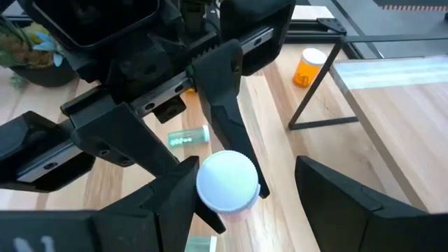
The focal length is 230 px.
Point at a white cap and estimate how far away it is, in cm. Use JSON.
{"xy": [227, 187], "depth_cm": 9.3}
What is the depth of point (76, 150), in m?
0.12
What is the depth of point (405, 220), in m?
0.05
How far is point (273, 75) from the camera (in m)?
0.47
